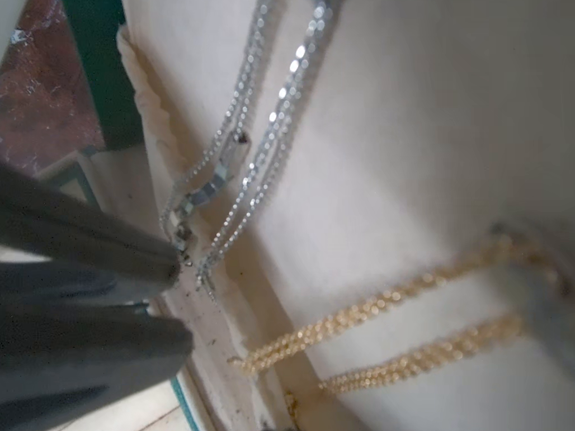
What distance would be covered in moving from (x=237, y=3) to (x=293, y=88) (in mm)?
18

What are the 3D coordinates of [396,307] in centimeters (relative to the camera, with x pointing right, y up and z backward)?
(1.9, -1.5, -6.6)

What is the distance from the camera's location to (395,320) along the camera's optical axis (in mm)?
68

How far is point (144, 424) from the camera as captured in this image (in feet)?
0.445

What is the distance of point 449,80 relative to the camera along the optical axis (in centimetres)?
4.5

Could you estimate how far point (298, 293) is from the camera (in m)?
0.090

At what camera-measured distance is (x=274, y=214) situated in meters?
0.087

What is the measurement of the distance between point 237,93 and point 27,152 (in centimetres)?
20.8

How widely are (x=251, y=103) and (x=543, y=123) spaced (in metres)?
0.052

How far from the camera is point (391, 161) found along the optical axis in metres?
0.055

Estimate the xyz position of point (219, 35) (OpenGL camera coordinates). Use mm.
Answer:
(-14, 33, -77)

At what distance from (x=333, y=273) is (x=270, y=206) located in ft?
0.069

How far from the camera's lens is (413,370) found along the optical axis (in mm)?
69

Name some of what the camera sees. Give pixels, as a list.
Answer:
- silver chain (286, 96)
- gold jewelry chain (371, 309)

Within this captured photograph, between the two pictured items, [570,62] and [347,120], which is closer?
[570,62]

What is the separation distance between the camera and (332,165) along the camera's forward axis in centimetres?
6.5

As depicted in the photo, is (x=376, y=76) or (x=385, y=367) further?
(x=385, y=367)
